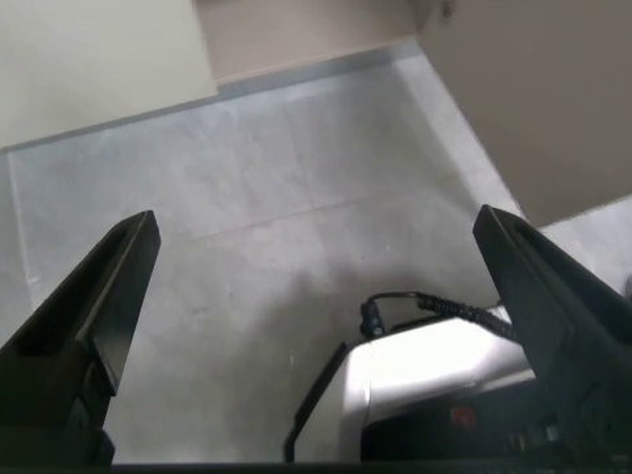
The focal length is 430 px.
the point at (399, 292) camera distance (centimeters) ... 81.4
nearer item, the point at (104, 152) vs the point at (108, 91) ... point at (108, 91)
the point at (238, 29) z distance from camera (centimeters) ... 74.3
the point at (179, 402) distance to camera (centimeters) ... 74.4
the point at (248, 439) depth estimate (centimeters) ... 73.7
the point at (219, 332) camera distance (centimeters) ... 77.4
